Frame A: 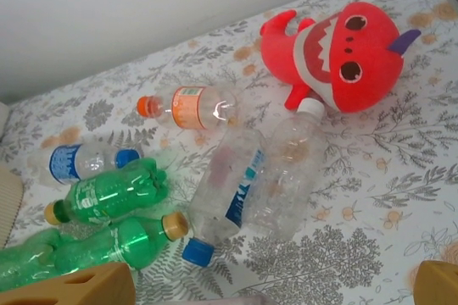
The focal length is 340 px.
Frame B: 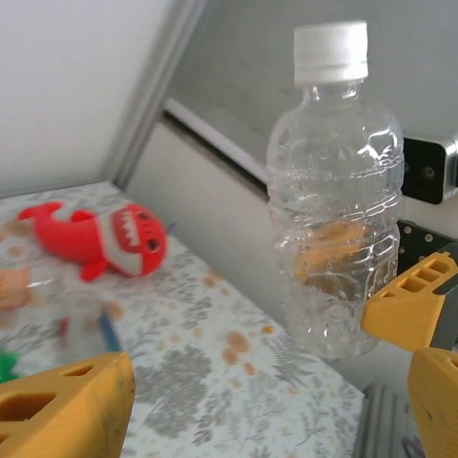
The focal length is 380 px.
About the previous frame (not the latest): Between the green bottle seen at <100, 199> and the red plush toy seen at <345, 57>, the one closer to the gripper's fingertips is the red plush toy.
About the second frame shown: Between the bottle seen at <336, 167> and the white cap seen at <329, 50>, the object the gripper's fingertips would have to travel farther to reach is the white cap.
